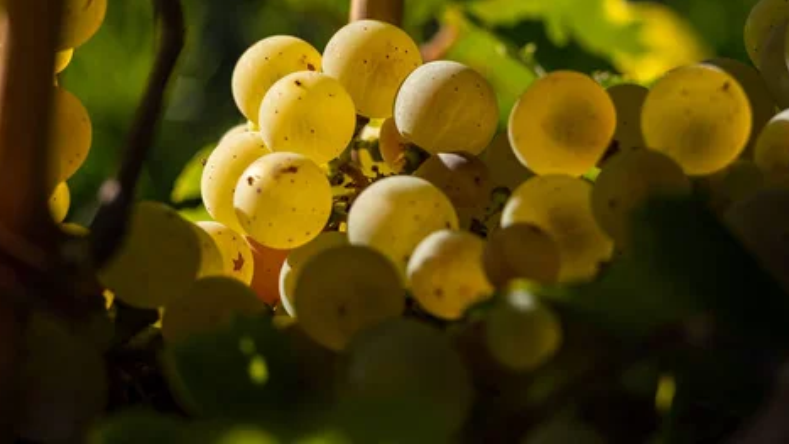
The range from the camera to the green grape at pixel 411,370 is 8.5in.
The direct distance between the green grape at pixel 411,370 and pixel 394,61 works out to 3.6in.
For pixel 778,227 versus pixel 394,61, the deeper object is pixel 394,61.
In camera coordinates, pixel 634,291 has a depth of 8.6in.
